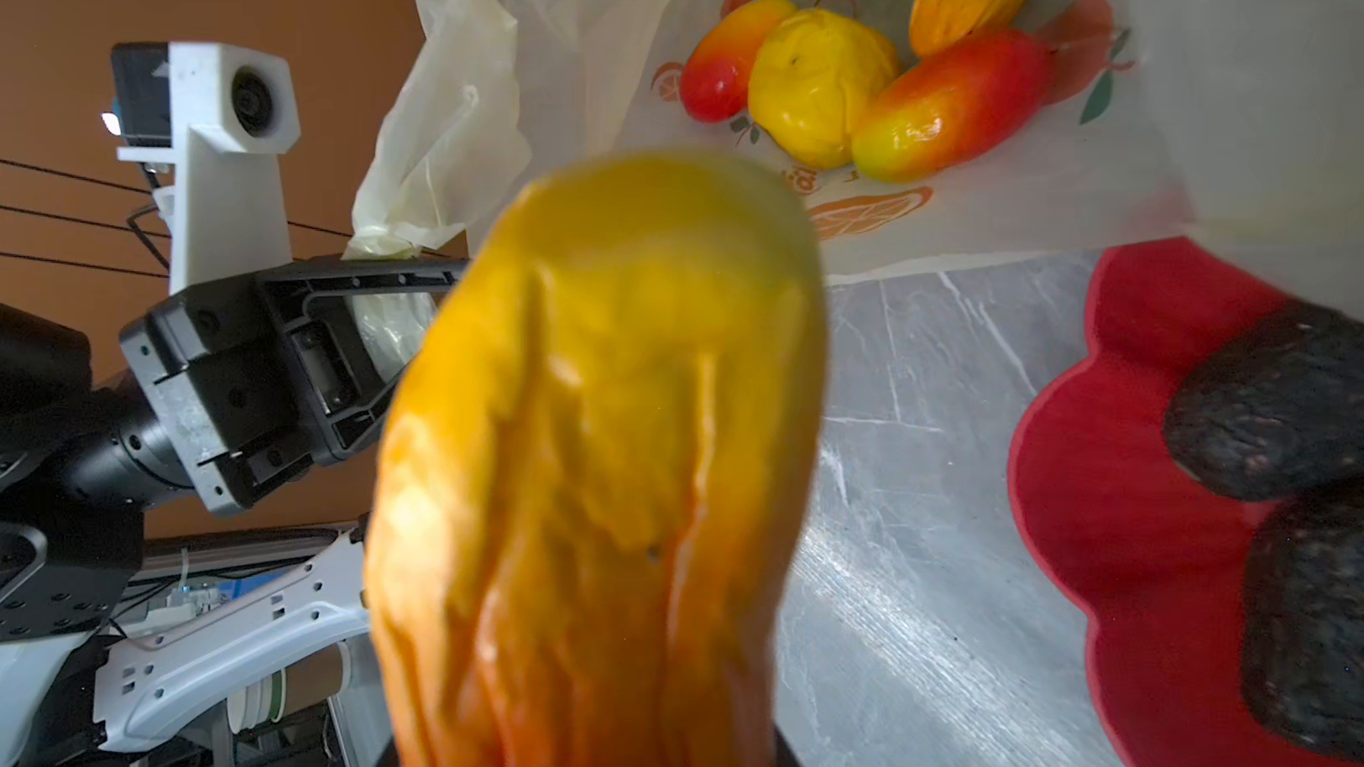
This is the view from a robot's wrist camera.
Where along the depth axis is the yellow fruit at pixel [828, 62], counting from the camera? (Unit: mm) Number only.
273
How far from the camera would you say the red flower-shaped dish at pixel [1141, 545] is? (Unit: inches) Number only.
8.3
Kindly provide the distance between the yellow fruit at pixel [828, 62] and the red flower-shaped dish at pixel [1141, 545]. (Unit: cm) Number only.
22.8
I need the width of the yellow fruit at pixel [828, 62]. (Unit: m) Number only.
0.061
